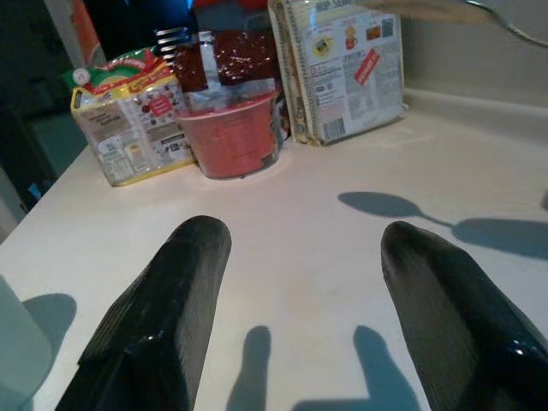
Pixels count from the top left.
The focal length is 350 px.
I'd like the distance from the camera to the surface at (316,326). I need it in centimeters. Digits only. -> 19.1
Guess how far the surface at (435,270) is from the lens. I need it in centimeters. Digits only. -> 7.3
Between the surface at (160,275) and the surface at (84,290), how far is it? I need it in centimeters. Digits only. -> 24.2
What's the z-distance of the surface at (100,76) from the camera? I need it in centimeters. Digits only. -> 49.6
How far does the surface at (84,290) lie from the point of view of this shot? I need it in centimeters. Digits only. -> 27.0
What is the distance between the camera and the surface at (310,366)? I need it in centimeters. Digits only. -> 17.0
